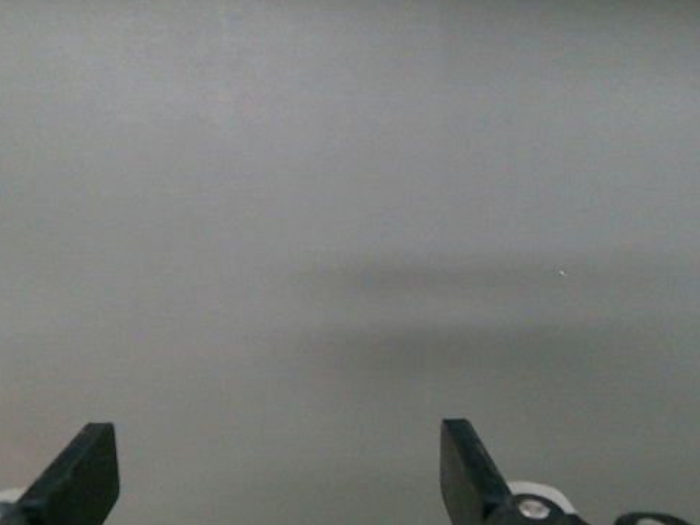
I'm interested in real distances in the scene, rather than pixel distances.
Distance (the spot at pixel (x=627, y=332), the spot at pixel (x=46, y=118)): 25.4 in.
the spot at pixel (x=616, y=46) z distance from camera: 21.8 in.
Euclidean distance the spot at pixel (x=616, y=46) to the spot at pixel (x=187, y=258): 18.9 in.
